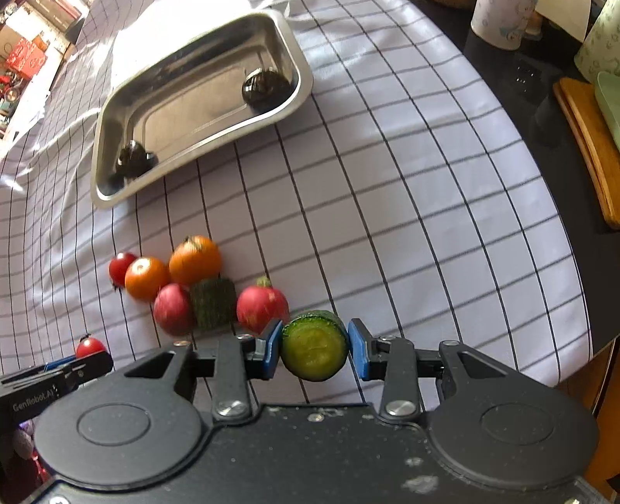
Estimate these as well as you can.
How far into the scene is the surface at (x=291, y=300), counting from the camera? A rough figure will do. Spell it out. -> twenty-two centimetres
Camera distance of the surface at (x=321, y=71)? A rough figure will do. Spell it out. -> twenty-four centimetres
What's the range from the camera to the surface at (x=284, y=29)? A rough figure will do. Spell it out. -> twenty-two centimetres
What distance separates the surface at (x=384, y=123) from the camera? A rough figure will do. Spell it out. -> twenty-two centimetres
